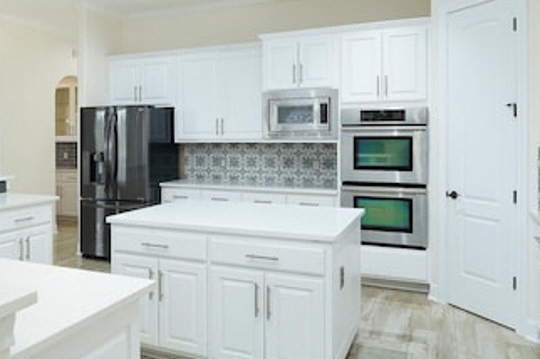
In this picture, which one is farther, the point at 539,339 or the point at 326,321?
the point at 539,339

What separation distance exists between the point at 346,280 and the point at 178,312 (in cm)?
93

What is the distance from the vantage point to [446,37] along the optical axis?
3.83m

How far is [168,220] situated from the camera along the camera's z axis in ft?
8.74

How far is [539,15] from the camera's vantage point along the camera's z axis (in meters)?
3.19

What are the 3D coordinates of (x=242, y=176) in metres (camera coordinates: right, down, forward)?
(-0.32, -0.04, 5.24)

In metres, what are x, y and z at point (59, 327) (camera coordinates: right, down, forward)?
(-0.47, 0.33, 1.07)

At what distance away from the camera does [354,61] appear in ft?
14.2

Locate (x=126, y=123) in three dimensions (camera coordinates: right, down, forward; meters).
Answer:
(-1.50, -0.59, 4.85)

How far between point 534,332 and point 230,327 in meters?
1.99

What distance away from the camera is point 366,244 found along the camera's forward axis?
4.36 meters

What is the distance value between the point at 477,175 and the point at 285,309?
195cm

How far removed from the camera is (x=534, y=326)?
3346mm

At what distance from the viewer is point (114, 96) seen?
5.40 meters

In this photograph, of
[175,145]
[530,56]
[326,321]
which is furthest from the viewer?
[175,145]

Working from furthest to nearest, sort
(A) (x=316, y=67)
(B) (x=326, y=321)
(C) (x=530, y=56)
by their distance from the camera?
(A) (x=316, y=67), (C) (x=530, y=56), (B) (x=326, y=321)

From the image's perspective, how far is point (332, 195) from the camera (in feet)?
14.7

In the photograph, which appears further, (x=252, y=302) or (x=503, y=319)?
(x=503, y=319)

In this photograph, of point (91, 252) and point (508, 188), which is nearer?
point (508, 188)

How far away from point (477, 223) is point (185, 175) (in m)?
3.06

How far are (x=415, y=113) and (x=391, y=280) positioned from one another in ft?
4.66

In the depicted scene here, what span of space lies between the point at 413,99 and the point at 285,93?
110 centimetres

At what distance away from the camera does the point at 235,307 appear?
257 centimetres
